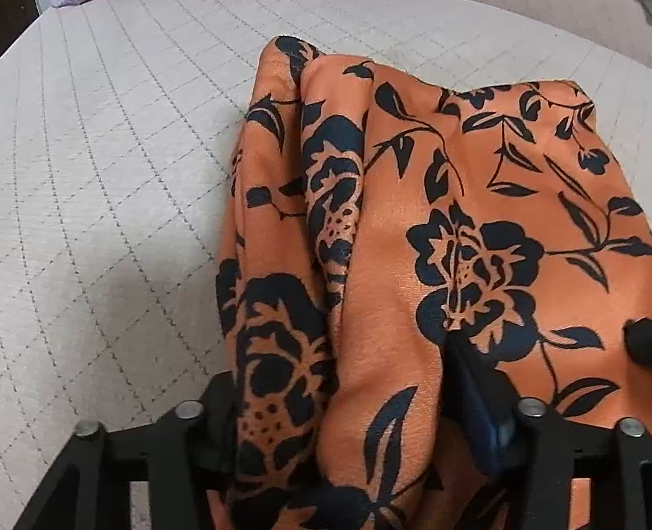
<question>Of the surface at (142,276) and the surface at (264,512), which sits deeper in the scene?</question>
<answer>The surface at (142,276) is farther.</answer>
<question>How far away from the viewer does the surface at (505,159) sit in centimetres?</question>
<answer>About 15.4 centimetres.</answer>
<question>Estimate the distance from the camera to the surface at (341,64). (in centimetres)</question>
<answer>Approximately 13.6 centimetres.</answer>
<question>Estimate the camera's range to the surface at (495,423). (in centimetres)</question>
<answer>Looks like 6.9 centimetres.</answer>
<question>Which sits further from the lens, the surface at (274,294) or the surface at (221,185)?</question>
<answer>The more distant is the surface at (221,185).</answer>
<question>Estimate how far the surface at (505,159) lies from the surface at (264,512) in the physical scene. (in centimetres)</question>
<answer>About 17.2 centimetres apart.</answer>
